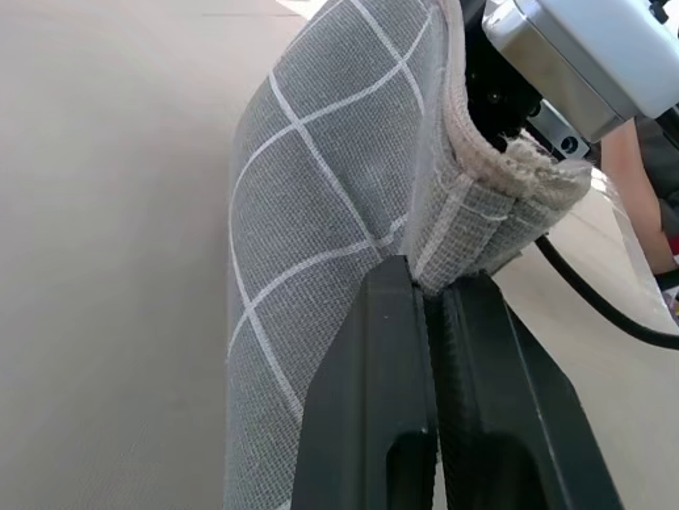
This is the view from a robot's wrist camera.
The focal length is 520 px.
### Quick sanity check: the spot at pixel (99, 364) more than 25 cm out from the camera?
No

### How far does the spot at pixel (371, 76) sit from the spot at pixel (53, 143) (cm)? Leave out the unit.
12.0

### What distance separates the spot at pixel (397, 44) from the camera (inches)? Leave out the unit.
5.0

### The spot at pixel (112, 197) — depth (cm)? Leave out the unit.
17.3

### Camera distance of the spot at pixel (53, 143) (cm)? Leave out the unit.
18.5

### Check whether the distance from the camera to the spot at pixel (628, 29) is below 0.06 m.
No

